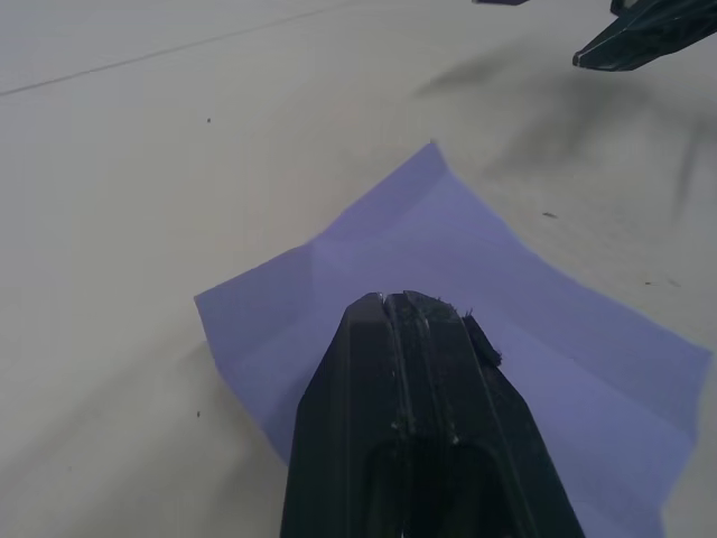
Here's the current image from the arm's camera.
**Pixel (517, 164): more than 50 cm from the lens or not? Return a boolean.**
false

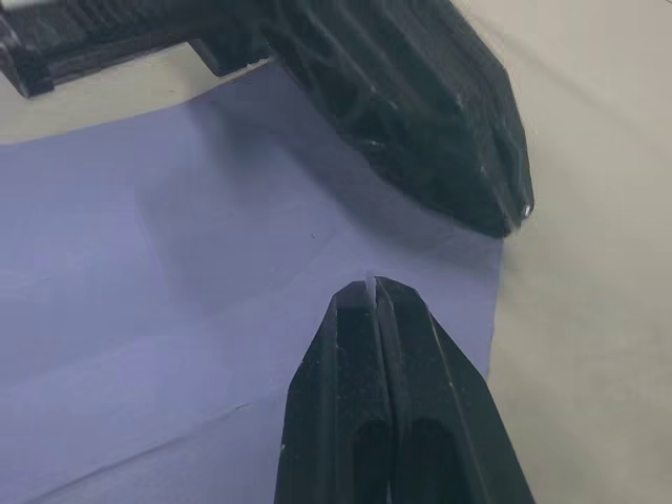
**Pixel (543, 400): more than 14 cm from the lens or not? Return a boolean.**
false

